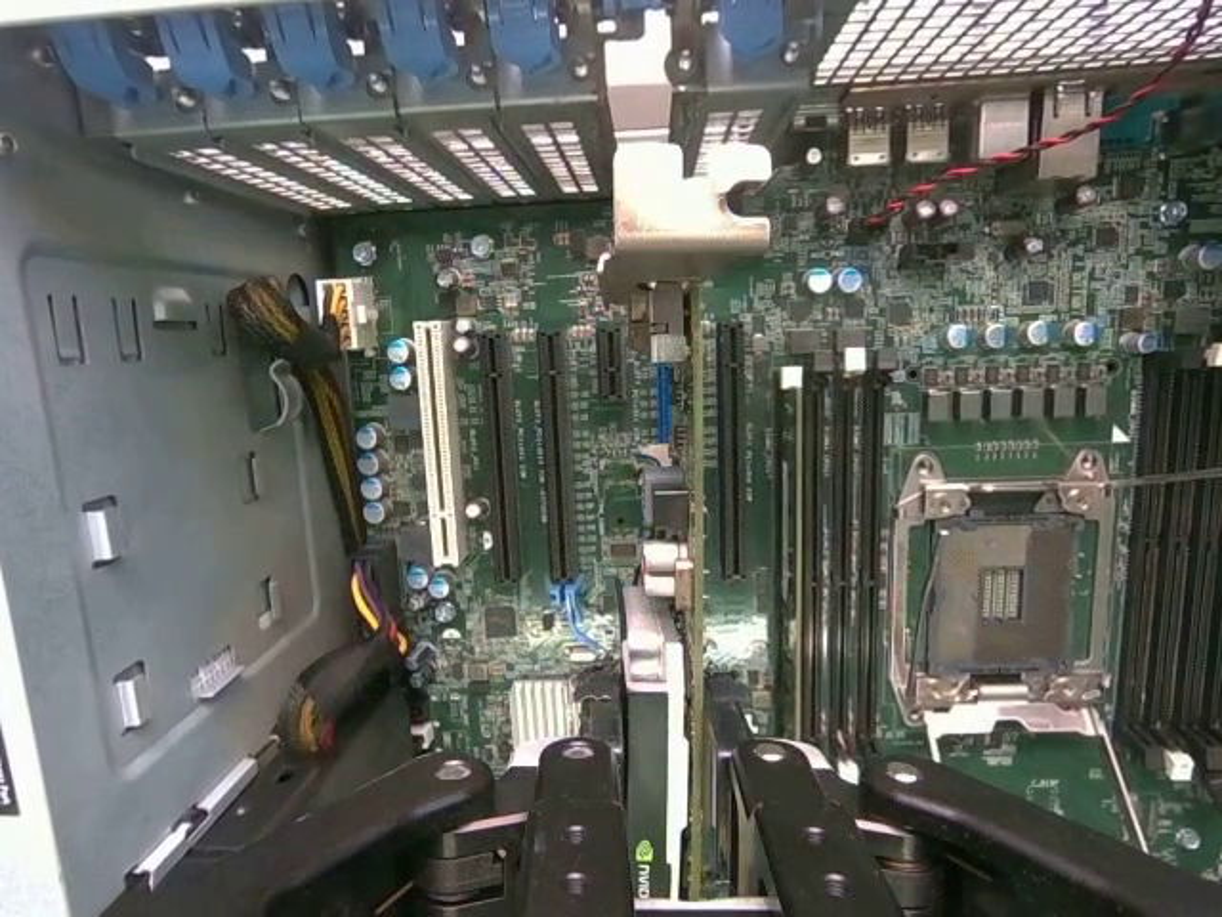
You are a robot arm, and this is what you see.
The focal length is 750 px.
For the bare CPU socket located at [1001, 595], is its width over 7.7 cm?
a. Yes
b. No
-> b
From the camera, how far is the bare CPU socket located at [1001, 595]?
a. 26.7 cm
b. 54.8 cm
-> a
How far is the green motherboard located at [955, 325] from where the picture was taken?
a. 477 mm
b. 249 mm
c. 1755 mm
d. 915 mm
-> b
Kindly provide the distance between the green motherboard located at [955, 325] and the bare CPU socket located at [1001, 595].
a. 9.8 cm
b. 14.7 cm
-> a
